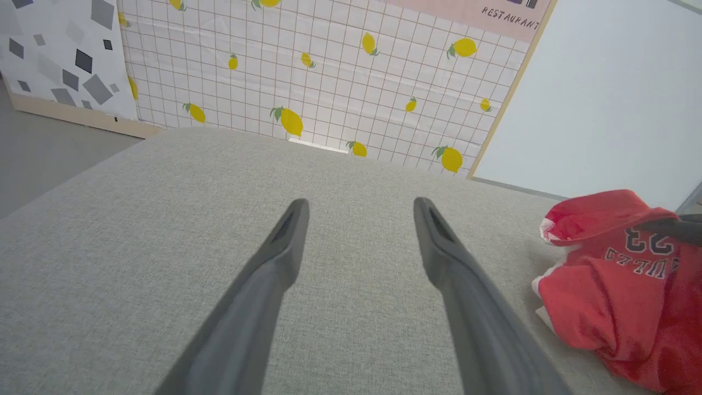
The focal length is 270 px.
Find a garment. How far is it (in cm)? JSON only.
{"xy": [620, 294], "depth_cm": 20.4}
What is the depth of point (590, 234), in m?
0.249
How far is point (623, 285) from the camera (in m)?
0.209
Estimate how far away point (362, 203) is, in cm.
33.2
